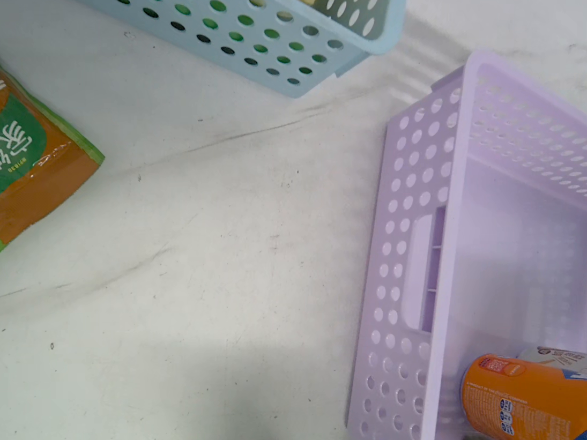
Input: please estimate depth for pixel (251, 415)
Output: 22.9 centimetres, roughly.
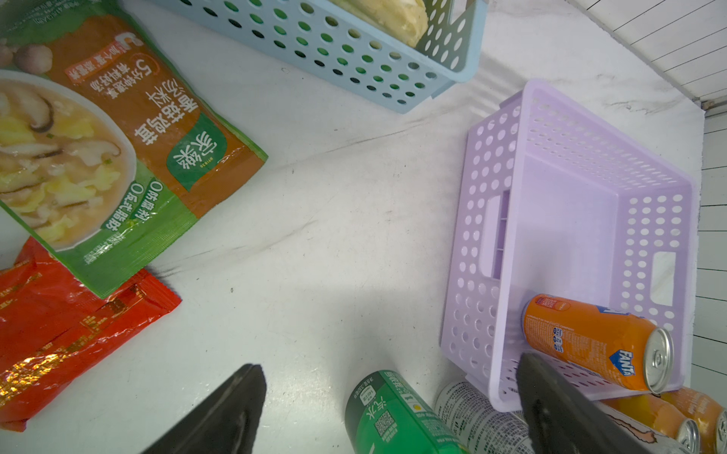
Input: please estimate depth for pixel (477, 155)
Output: 26.2 centimetres, roughly.
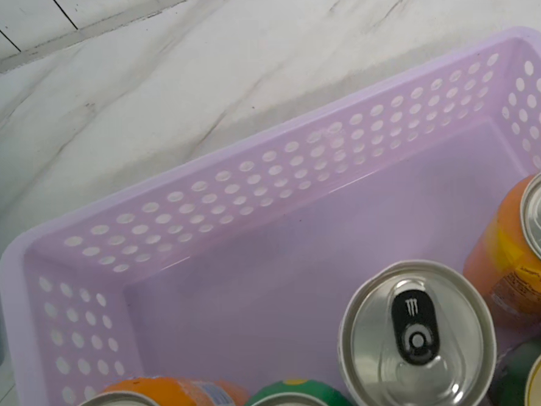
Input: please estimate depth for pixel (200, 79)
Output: 37.1 centimetres, roughly.
